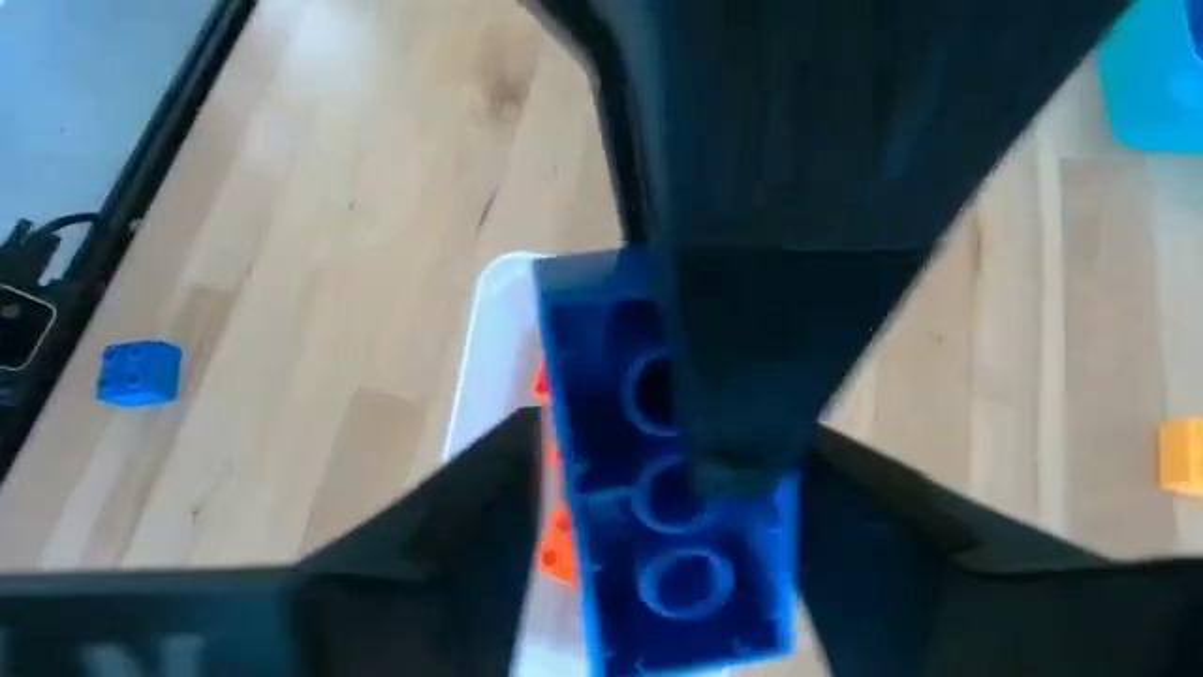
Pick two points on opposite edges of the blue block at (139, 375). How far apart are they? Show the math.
True span ~ 3.6 cm
Edge pixels: (139, 341), (139, 405)
Apparent span = 405 - 341 = 64 px
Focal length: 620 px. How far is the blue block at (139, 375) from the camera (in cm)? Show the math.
Distance = focal length * true span / apparent span = 620 * 3.6 / 64 = 34.9 cm
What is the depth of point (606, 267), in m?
0.08
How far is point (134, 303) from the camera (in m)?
0.38
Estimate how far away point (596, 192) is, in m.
0.38
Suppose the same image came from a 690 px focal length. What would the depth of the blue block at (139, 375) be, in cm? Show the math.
Distance = focal length * true span / apparent span = 690 * 3.6 / 64 = 38.8 cm
